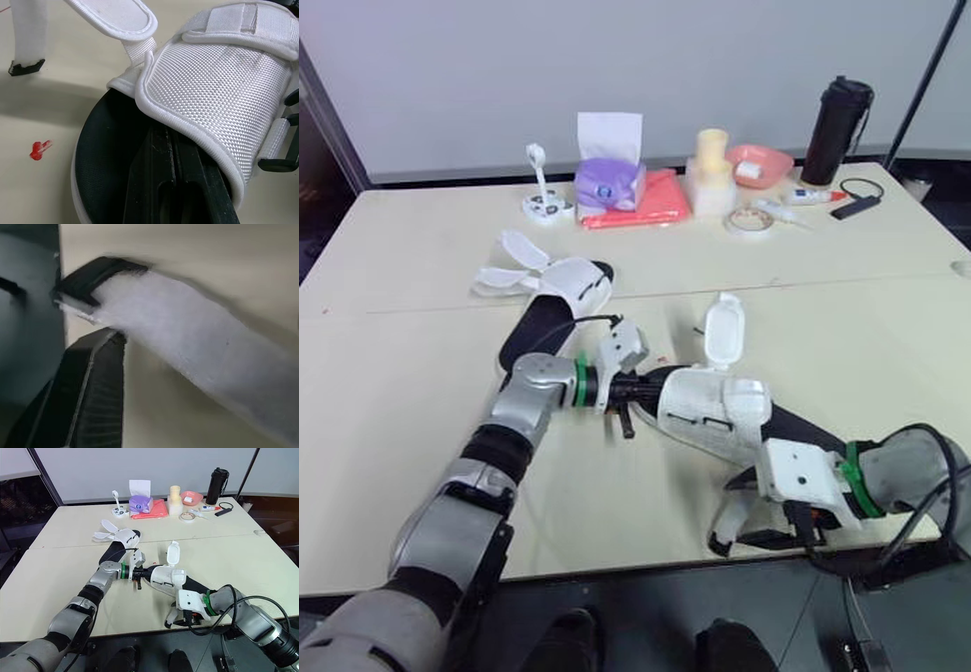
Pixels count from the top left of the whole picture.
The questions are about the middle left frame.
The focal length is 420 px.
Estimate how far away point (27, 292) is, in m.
0.834
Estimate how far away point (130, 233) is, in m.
0.120
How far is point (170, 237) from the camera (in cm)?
11.9
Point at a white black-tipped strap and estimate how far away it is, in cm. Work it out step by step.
Location: (202, 349)
Edges: (191, 382), (236, 310)
Apparent size = sqrt((236 - 191)**2 + (382 - 310)**2) = 85 px
True size ~ 2.2 cm
Depth = focal length * true size / apparent size = 420 * 2.2 / 85 = 10.9 cm
